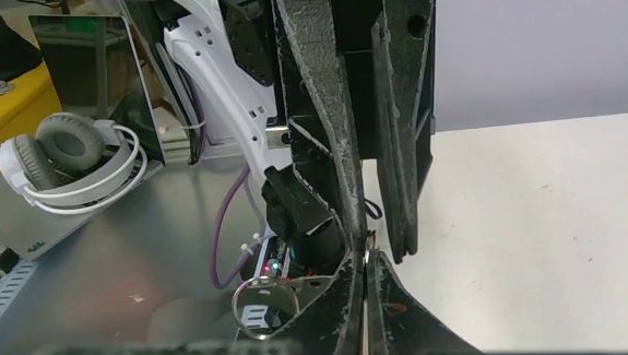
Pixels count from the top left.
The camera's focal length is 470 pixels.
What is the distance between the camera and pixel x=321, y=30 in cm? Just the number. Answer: 18.8
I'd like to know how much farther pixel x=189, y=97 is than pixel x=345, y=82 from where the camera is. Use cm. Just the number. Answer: 63.0
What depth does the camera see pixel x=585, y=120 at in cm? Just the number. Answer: 69.1
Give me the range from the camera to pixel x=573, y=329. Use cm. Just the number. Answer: 43.3
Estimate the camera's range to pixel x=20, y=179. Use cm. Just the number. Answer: 75.5
